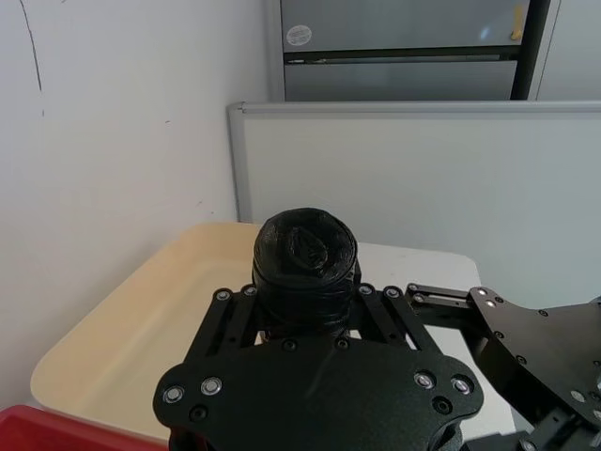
Of the point at column 245, row 44 and the point at column 372, row 42, which has the smaller depth?
Answer: point at column 245, row 44
Can you estimate how far the point at column 372, row 42 is from the point at column 431, row 168? Give it in cm.
Answer: 49.1
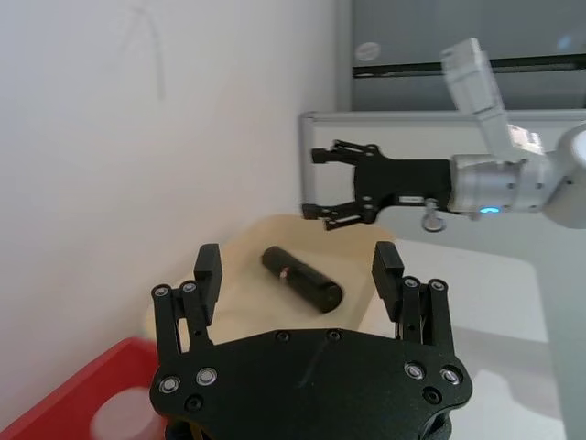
Of the point at column 439, row 202 and the point at column 244, row 144, which has the smaller depth?
Answer: point at column 439, row 202
Can you estimate how far the point at column 576, row 293 is from the point at column 439, row 202? Give it in cm.
Answer: 65.4
